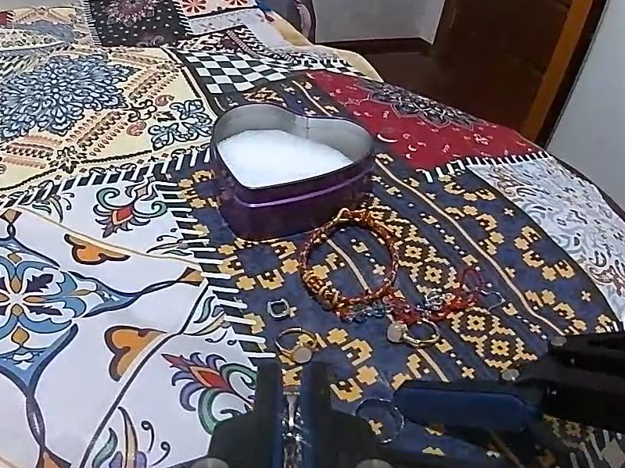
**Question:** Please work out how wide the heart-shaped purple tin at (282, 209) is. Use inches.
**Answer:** 3.5 inches

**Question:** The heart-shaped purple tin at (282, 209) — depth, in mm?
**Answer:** That's 253 millimeters.

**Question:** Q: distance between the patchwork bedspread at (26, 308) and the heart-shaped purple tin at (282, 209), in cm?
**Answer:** They're about 13.8 centimeters apart.

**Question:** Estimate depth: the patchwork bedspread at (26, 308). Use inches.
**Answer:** About 7.4 inches from the camera.

